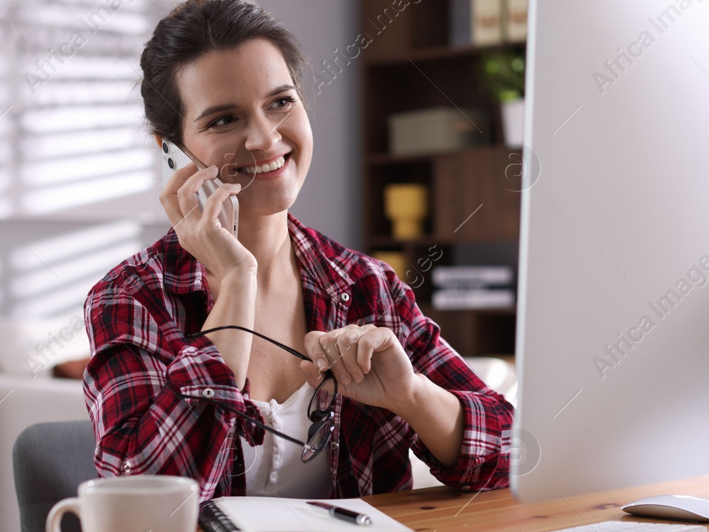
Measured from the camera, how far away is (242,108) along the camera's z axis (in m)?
1.56

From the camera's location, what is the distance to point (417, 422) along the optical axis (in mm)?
1329

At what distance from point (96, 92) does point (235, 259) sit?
9.35 ft

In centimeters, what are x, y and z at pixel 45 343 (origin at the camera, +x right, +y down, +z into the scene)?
(-107, 27, 360)

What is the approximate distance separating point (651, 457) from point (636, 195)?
225 mm

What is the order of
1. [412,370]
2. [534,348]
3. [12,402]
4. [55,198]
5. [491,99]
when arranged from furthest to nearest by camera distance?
[491,99] > [55,198] > [12,402] > [412,370] > [534,348]

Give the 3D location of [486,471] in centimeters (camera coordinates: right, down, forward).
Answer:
(17, 27, 135)

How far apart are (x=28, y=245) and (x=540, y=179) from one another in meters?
3.42

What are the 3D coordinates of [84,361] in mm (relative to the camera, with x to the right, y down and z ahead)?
(-898, 319, 3439)

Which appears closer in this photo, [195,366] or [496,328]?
[195,366]

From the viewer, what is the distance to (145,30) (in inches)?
168

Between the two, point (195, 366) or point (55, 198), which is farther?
point (55, 198)

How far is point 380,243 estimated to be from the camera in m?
4.92

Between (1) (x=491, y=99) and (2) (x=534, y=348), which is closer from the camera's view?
(2) (x=534, y=348)

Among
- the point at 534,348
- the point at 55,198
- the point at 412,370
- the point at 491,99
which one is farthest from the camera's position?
the point at 491,99

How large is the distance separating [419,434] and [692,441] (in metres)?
0.49

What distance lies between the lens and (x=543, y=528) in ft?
3.46

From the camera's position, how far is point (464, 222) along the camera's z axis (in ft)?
14.7

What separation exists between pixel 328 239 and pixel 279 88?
0.29 meters

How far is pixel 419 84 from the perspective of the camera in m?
4.94

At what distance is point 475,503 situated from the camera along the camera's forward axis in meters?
1.24

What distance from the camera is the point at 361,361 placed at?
1.20 m

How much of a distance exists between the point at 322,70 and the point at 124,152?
112 cm
